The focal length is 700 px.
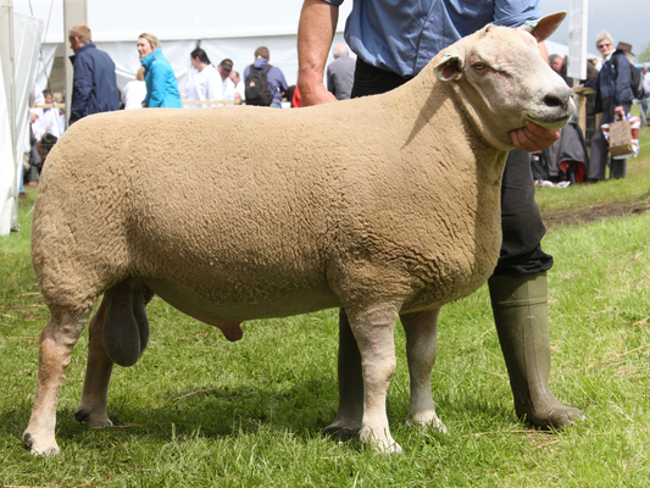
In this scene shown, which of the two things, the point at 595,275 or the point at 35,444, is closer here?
the point at 35,444

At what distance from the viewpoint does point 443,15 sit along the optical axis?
96.3 inches

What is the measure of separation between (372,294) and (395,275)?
0.31ft

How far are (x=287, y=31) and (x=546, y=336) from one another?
36.7 feet

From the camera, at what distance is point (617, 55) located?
10920 mm

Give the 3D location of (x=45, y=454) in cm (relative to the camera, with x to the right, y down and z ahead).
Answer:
(-95, 72, 237)

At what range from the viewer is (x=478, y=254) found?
225 cm

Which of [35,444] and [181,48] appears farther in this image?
[181,48]

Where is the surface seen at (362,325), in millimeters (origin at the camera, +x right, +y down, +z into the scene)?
(120, 257, 2215)

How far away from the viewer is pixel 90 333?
2.77 metres

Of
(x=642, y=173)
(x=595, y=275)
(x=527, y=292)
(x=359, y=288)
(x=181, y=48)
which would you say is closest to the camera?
(x=359, y=288)

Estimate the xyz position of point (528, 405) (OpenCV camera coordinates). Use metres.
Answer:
(0.75, 0.59, 2.57)

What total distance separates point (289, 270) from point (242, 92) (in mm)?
10875

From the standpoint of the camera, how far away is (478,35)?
219 centimetres

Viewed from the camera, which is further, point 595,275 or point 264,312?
point 595,275

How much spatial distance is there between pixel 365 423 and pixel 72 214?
1.20m

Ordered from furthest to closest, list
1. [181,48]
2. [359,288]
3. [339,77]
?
[181,48] → [339,77] → [359,288]

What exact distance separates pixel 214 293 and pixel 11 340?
218cm

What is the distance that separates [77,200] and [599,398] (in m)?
2.04

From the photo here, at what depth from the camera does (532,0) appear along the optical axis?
2.42 metres

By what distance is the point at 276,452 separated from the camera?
233 cm

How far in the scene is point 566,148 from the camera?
11090 millimetres

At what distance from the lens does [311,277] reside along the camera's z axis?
89.5 inches
